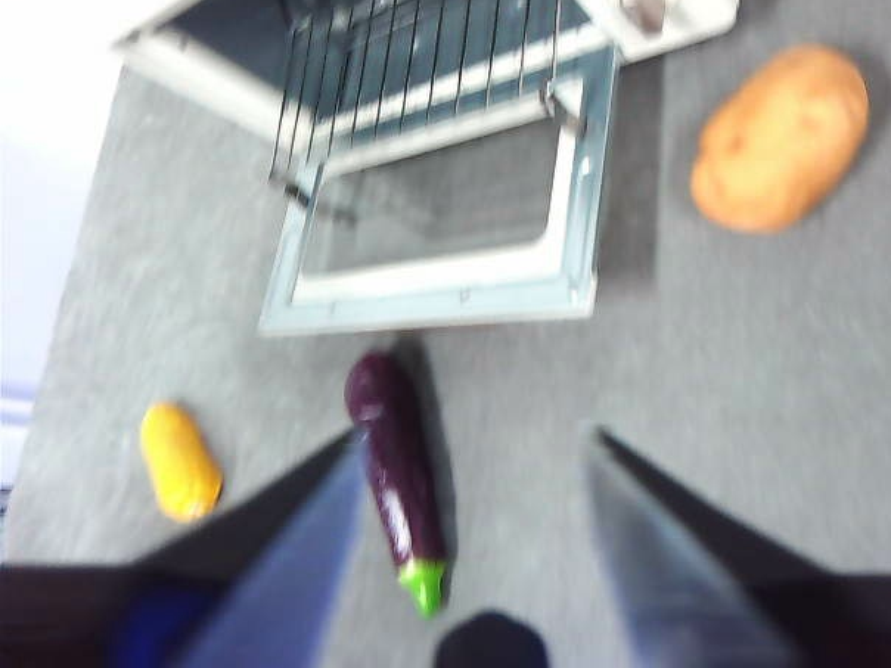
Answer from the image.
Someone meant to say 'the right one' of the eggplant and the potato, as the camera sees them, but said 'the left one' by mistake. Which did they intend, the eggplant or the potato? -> The potato
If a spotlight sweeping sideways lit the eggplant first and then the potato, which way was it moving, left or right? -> Right
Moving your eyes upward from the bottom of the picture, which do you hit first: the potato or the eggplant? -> The eggplant
